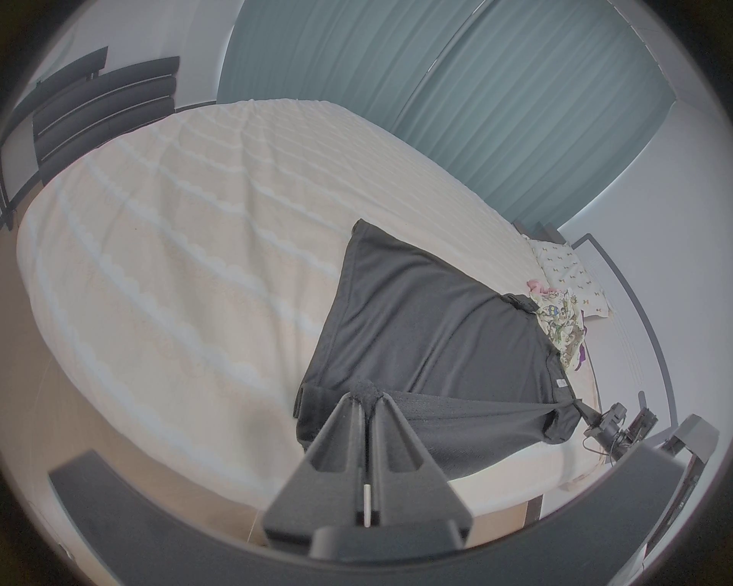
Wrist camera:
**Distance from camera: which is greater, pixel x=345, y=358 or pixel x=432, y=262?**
Pixel x=432, y=262.

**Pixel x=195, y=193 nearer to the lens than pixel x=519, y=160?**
Yes.

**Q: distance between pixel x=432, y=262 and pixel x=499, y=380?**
About 0.237 m.

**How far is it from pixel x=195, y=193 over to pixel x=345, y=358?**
About 0.290 m.

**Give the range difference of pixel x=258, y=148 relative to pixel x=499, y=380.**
About 0.043 m.

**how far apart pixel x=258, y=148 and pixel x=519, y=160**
About 1.726 m.

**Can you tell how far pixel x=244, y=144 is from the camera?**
About 0.303 m.

